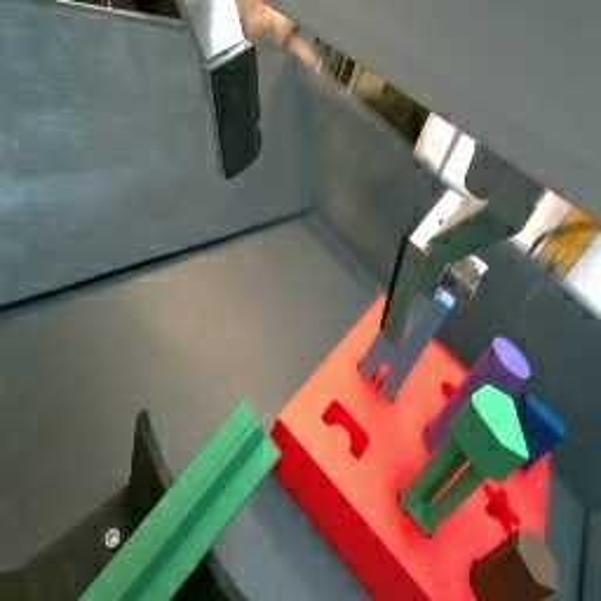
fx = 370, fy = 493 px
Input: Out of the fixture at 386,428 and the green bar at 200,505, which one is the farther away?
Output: fixture
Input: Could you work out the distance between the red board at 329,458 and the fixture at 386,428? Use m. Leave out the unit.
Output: 0.07
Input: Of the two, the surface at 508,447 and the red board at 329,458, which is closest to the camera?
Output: surface at 508,447
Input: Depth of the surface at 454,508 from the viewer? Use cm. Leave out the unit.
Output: 27
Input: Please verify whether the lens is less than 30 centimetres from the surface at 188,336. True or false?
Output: False.
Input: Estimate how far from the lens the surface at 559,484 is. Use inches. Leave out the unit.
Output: 18
